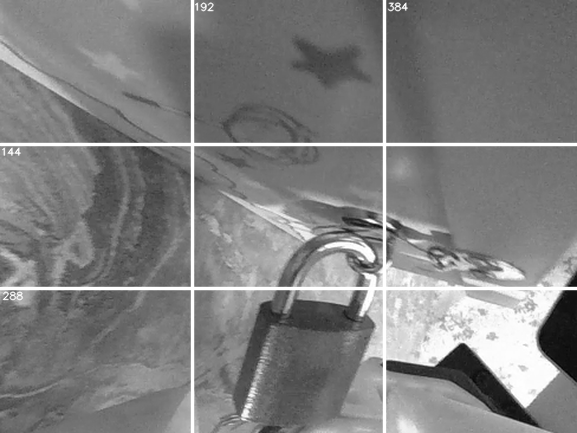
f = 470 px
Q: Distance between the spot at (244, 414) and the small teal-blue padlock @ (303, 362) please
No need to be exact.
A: 17 millimeters
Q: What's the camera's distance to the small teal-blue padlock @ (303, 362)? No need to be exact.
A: 91 millimeters
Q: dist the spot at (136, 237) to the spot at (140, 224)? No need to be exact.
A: 3 millimeters
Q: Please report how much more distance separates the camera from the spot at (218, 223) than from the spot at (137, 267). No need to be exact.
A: 24 millimeters
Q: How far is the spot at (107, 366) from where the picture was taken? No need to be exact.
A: 95 millimeters
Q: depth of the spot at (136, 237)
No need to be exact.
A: 95 millimeters
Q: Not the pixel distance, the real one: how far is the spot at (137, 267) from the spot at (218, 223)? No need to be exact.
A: 29 millimeters
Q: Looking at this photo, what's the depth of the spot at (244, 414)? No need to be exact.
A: 94 millimeters
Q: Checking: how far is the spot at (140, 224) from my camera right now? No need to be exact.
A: 95 millimeters
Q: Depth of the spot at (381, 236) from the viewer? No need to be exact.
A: 97 millimeters
